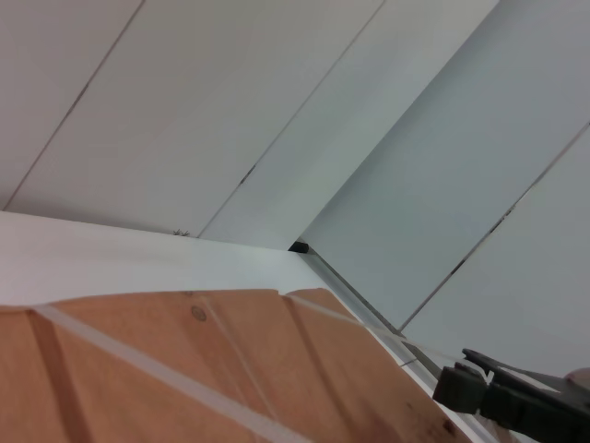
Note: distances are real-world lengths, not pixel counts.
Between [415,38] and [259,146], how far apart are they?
1.427 ft

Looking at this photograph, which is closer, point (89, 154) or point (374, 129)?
point (89, 154)

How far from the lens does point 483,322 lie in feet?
4.16

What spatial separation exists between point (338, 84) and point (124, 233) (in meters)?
0.51

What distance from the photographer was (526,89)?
51.65 inches

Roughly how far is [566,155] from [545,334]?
0.39 meters

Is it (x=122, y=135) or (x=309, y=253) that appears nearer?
(x=122, y=135)

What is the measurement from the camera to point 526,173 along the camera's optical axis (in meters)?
1.28

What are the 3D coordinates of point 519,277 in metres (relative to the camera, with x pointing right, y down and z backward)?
(0.507, 0.117, -1.245)

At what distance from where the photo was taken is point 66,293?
69.2cm

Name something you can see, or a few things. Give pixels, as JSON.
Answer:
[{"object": "box", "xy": [185, 370]}]

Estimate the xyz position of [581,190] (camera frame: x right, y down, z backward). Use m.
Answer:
(0.626, -0.072, -1.215)

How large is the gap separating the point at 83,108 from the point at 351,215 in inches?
34.40

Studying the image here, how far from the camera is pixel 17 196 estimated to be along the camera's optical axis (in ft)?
2.50

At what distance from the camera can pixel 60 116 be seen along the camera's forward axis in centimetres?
72.3

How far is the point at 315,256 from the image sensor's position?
1544mm

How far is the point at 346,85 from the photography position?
114.0 cm

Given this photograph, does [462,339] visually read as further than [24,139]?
Yes
